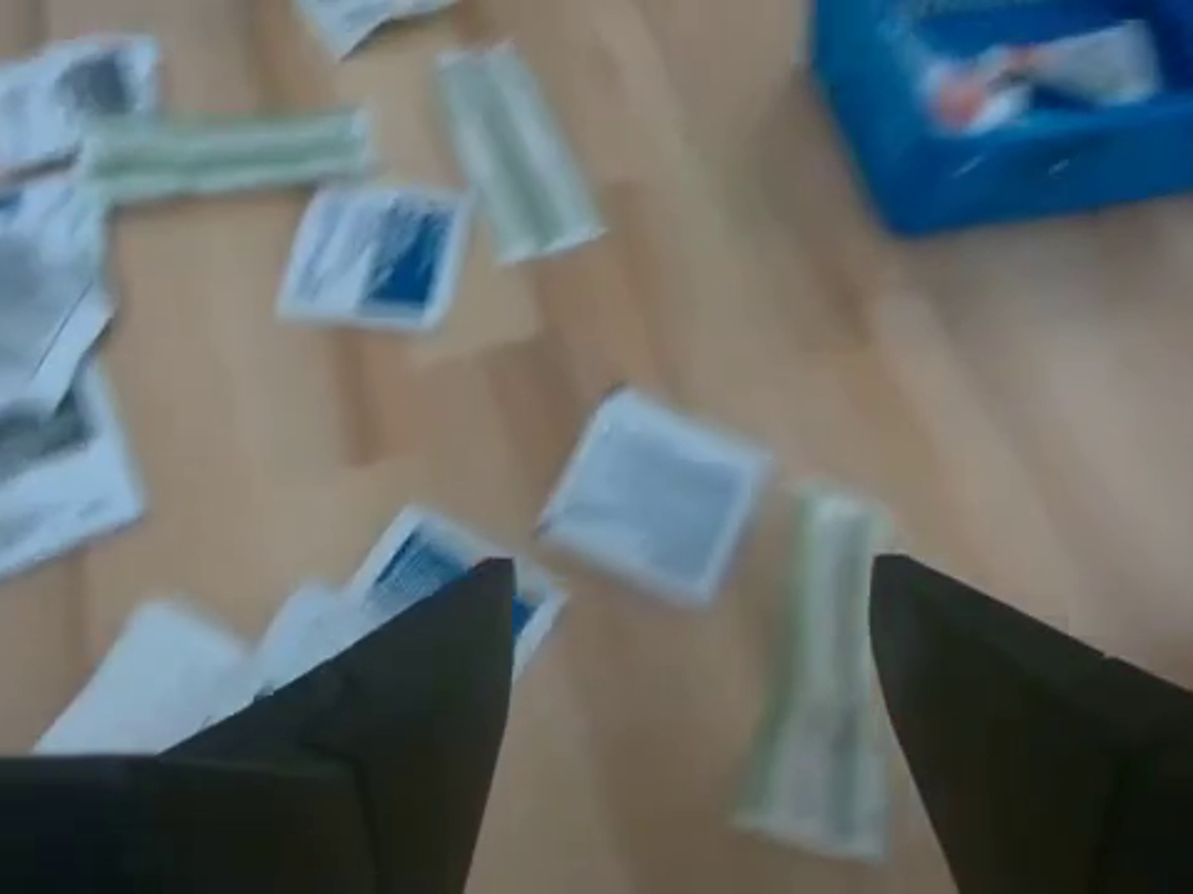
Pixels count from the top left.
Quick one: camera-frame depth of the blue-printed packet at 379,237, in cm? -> 25.0
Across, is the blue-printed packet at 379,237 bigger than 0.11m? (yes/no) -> No
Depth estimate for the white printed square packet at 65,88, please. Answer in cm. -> 26.6
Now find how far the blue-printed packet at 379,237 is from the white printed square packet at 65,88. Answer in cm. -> 12.3
